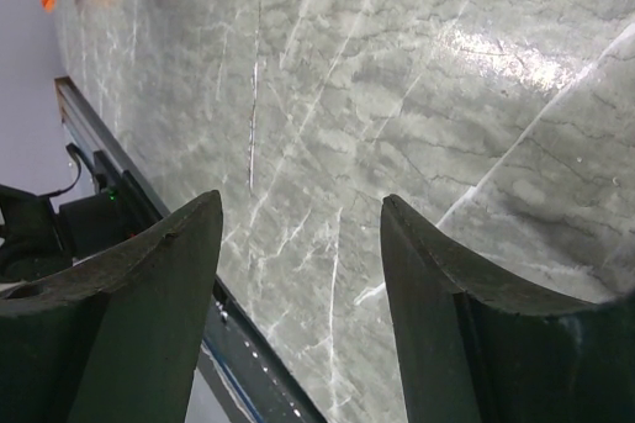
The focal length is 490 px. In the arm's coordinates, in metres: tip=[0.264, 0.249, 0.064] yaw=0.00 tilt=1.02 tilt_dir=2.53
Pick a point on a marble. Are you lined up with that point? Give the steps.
Marble: at (321, 33)
Spot straight below the gripper: (415, 165)
Gap right in the picture ≈ -0.054 m
Gap up in the picture ≈ 0.042 m
Picture right, in the arm's axes = (cos(yaw), sin(yaw)) = (cos(0.00), sin(0.00)) = (1.000, 0.000)
Picture up, in the arm's axes = (-sin(yaw), cos(yaw)) = (0.000, 1.000)
Move = gap right × picture right + gap up × picture up = -0.054 × (1.000, 0.000) + 0.042 × (0.000, 1.000) = (-0.054, 0.042) m
New position = tip + move = (0.264, 0.249) + (-0.054, 0.042) = (0.210, 0.291) m
Length of the move = √((-0.054)² + 0.042²) = 0.068 m
Lined up (within 0.02 m)? 0.068 ≥ 0.02, so no
